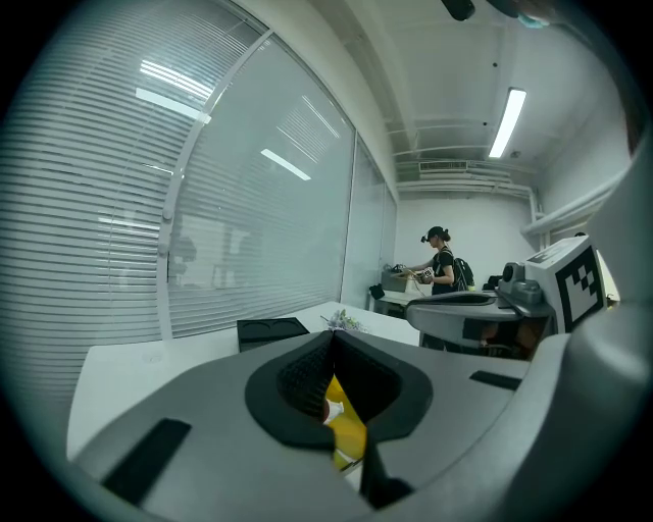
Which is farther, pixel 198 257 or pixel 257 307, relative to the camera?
pixel 257 307

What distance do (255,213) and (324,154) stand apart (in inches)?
24.69

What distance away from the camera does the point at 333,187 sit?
956 millimetres

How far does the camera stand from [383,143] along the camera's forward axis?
182.4 cm

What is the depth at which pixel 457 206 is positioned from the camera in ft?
7.67

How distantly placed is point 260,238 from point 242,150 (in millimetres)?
348

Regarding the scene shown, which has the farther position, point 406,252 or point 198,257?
point 406,252

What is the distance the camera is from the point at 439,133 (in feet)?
5.63

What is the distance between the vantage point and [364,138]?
130.8 centimetres

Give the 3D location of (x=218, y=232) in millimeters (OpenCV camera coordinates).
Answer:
(-364, -88, 445)

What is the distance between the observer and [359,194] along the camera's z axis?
1.30 meters

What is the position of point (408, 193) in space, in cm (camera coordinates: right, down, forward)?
(164.6, -136.3, 281.2)

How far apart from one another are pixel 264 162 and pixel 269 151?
0.211 feet

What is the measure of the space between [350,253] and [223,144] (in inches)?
41.51

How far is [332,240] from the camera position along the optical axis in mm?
1002

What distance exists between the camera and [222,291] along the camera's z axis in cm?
46.9

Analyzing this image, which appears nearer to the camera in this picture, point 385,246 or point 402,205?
point 385,246

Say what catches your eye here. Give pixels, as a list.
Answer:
- person [444, 267]
